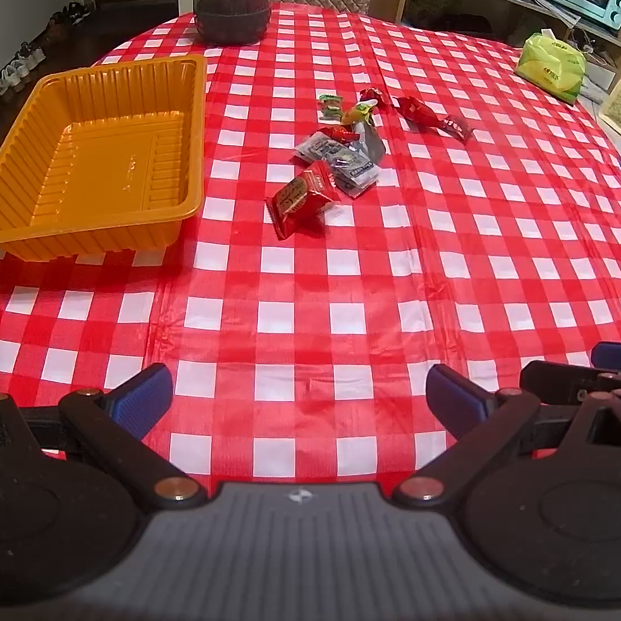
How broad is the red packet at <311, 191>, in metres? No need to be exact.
Looks like 0.04 m.
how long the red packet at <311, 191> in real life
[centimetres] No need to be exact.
Around 7 cm long.
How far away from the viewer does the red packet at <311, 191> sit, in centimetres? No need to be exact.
I'd say 36 cm.
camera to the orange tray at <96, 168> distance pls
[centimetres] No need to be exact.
It's about 41 cm away.
